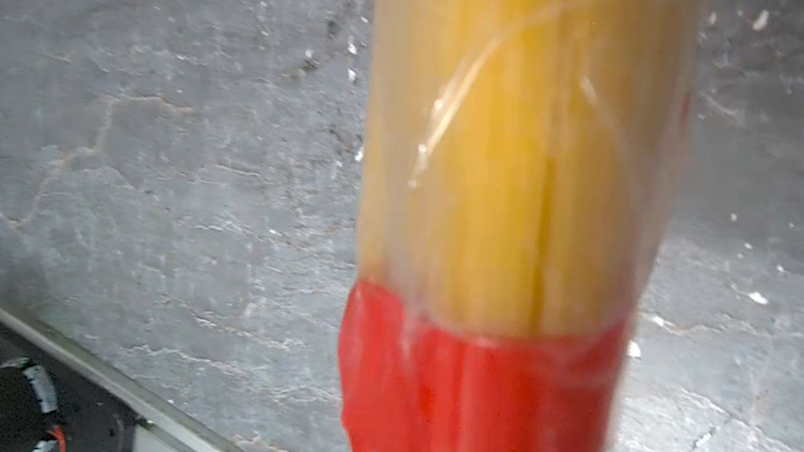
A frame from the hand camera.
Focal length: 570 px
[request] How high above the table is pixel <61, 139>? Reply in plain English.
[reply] Pixel <61, 139> is 0.0 cm above the table.
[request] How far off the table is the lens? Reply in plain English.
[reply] The camera is 25.0 cm above the table.
